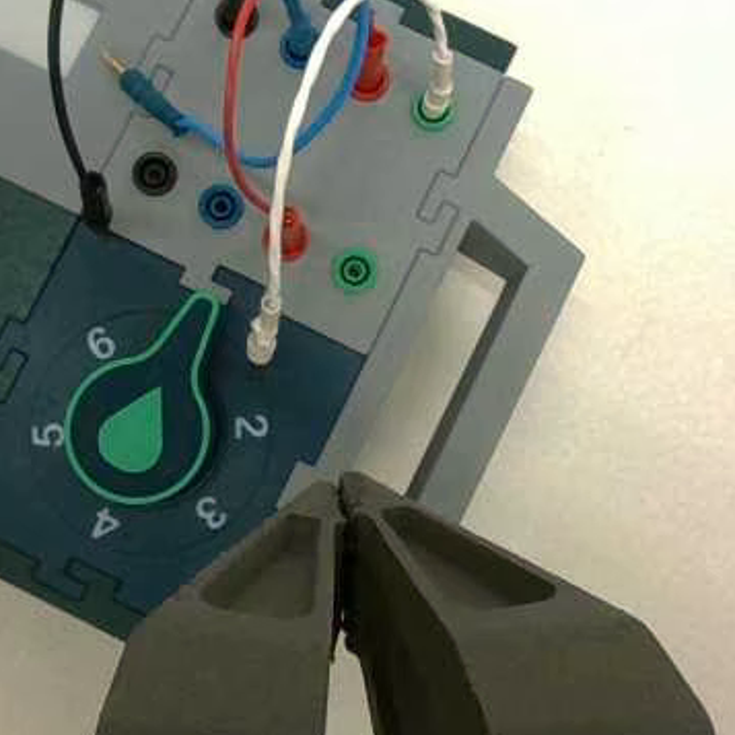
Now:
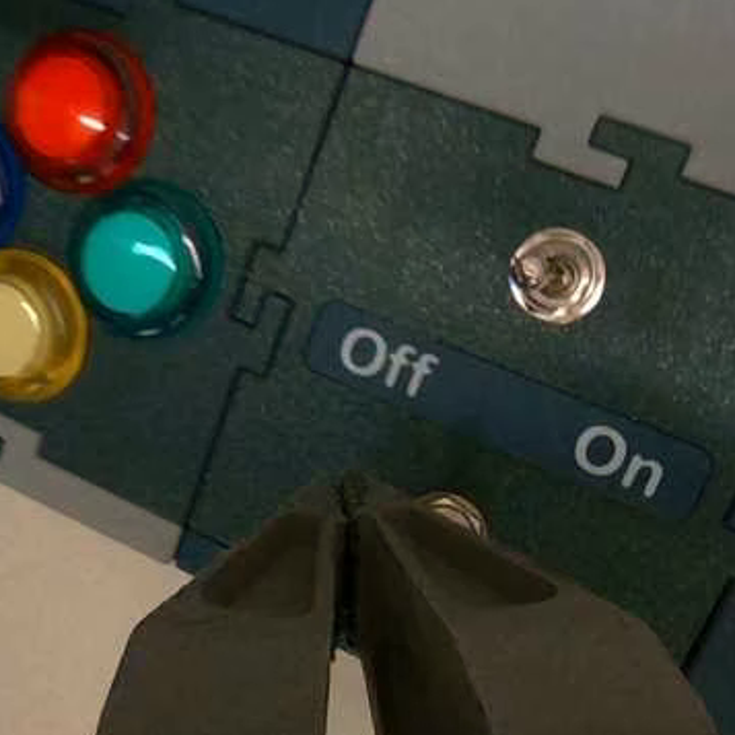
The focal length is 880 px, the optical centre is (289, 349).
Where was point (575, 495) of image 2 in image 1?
out of view
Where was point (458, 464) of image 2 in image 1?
out of view
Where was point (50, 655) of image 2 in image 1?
out of view
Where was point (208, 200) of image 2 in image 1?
out of view
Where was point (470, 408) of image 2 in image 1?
out of view
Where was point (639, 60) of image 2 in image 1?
out of view
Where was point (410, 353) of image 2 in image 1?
out of view
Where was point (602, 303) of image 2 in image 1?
out of view
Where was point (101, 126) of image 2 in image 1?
out of view
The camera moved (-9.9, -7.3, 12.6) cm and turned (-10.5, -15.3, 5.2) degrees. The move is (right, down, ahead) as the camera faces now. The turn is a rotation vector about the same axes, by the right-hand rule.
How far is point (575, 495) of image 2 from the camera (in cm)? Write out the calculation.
Same point in image 1: out of view, so can't triangulate
Depth by eye ≈ 16.2 cm
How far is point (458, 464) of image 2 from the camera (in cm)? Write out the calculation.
Same point in image 1: out of view, so can't triangulate
Depth by eye ≈ 16.7 cm
